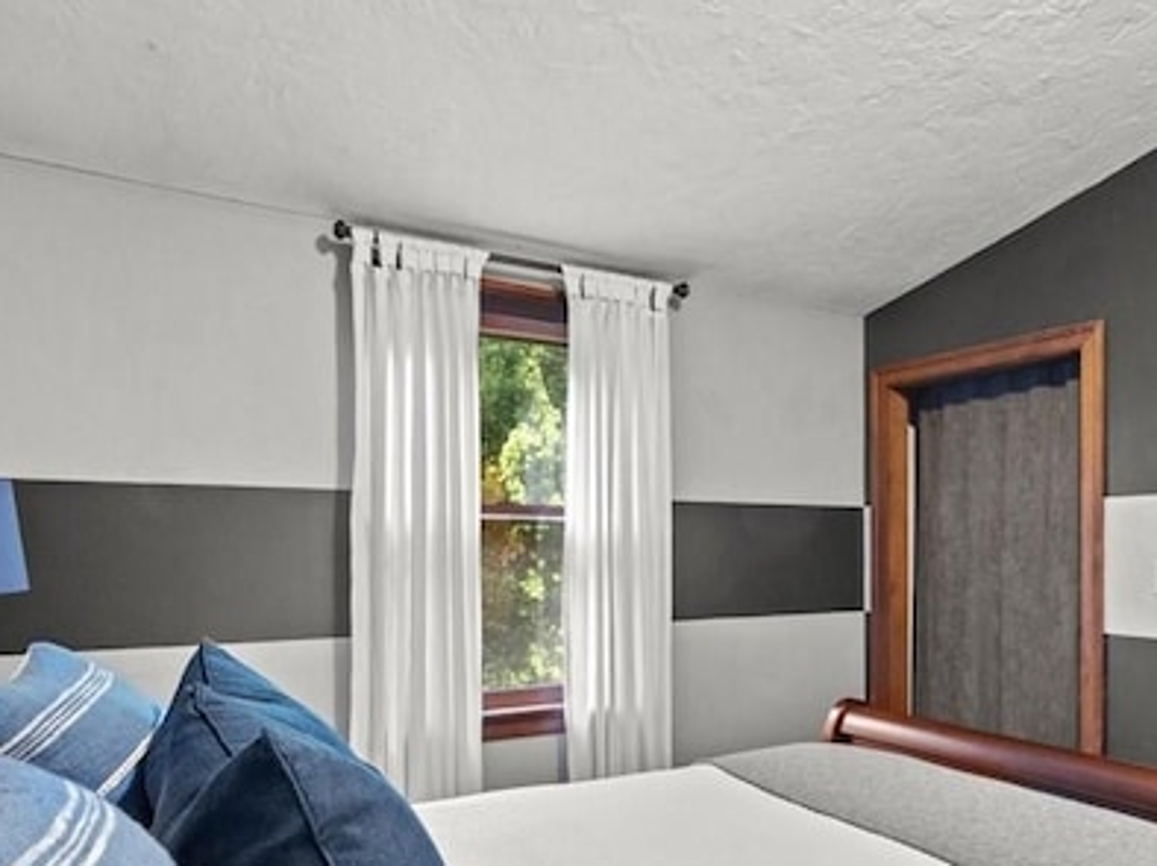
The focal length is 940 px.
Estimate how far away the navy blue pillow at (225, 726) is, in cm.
116.1
